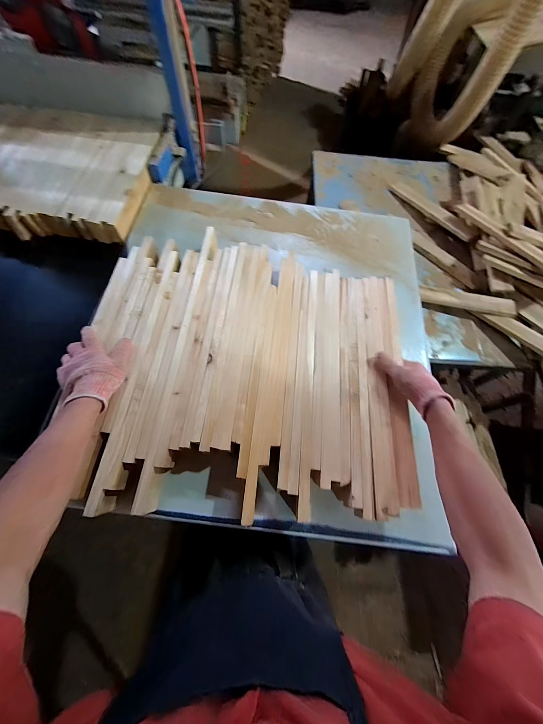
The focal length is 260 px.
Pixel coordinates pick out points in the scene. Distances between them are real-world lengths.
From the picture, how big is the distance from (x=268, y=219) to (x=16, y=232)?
704 mm

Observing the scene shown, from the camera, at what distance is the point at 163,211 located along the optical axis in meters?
0.779

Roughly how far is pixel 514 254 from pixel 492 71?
93.1 cm

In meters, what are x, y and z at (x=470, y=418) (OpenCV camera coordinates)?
(0.778, 0.221, 0.999)

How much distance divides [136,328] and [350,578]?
140.6 centimetres

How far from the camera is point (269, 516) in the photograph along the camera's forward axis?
0.485m

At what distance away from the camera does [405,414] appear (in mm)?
487

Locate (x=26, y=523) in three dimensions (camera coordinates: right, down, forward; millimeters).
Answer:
(-281, 185, 292)

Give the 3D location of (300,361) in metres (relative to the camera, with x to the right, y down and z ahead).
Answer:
(0.061, 0.000, 0.542)

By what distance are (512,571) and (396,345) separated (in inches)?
15.02

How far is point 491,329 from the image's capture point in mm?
980

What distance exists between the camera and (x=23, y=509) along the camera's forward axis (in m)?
0.295

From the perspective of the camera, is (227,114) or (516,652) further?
(227,114)

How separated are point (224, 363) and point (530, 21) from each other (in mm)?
1825

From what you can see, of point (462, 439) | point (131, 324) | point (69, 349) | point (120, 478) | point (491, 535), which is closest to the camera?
point (491, 535)

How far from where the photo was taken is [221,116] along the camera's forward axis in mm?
1384

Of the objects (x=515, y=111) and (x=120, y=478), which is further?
(x=515, y=111)

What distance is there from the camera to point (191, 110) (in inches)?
33.63

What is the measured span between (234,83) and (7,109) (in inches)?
46.07

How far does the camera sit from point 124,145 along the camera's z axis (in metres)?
0.815

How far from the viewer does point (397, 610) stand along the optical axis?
45.04 inches

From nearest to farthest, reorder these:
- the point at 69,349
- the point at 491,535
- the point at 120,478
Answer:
the point at 491,535 → the point at 120,478 → the point at 69,349
